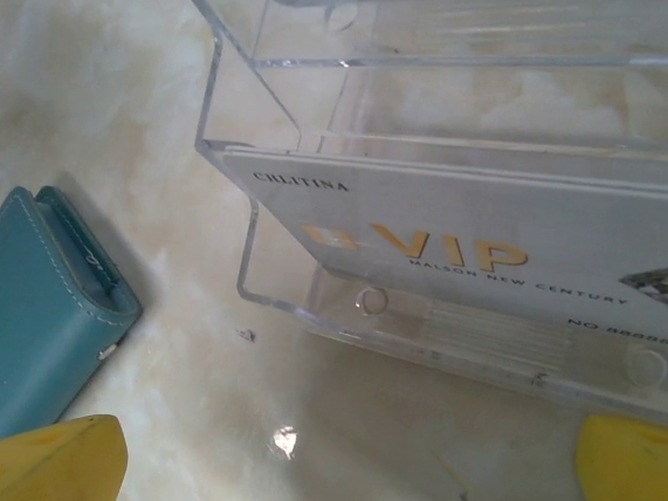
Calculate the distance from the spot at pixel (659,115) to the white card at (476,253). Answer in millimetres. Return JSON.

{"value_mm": 59}

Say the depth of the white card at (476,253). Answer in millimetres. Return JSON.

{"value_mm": 78}

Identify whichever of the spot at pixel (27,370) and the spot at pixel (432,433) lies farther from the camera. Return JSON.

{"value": "spot at pixel (27,370)"}

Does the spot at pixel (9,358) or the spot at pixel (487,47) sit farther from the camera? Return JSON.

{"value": "spot at pixel (9,358)"}

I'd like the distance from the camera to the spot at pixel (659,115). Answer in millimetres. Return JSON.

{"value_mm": 98}

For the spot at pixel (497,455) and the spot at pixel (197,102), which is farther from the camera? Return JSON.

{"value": "spot at pixel (197,102)"}

